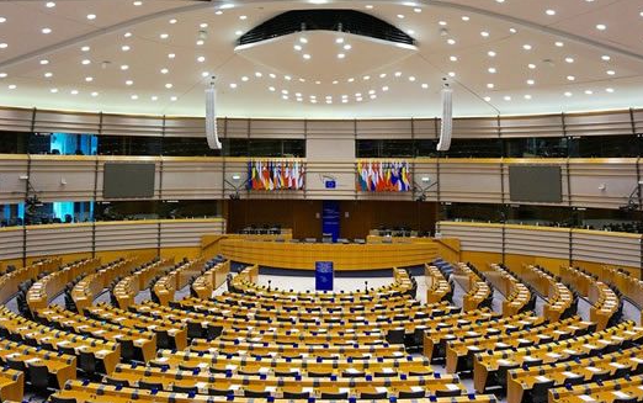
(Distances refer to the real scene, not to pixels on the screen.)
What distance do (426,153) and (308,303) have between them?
16302 millimetres

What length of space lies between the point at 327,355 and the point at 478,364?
3.25 metres

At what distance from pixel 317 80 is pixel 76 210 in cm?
1443

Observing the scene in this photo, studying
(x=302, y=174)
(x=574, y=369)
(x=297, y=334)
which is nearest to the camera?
(x=574, y=369)

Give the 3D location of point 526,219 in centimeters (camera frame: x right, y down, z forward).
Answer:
(1072, 94, 3114)

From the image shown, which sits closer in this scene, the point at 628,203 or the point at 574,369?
the point at 574,369

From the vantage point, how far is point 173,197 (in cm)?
3149

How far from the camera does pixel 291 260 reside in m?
29.1

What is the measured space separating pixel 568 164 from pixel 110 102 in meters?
22.9

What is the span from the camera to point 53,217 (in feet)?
95.0

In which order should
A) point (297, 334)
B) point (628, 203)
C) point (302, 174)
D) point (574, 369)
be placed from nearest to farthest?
1. point (574, 369)
2. point (297, 334)
3. point (628, 203)
4. point (302, 174)

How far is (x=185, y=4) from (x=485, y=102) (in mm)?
17903

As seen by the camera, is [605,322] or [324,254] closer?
[605,322]

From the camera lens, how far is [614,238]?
2711 centimetres

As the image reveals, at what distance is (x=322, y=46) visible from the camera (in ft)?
64.1

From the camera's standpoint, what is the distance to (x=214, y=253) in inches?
1220

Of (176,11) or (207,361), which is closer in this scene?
(207,361)

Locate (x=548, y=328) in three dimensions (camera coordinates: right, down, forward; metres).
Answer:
(5.97, 3.32, 15.80)

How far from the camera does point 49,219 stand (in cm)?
2866

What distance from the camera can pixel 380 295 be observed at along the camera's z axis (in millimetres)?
21187

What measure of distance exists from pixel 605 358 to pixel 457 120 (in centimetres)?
2107

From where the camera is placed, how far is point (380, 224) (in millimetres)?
34974

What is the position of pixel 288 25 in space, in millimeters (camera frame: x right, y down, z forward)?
(-1044, -5621, 18564)
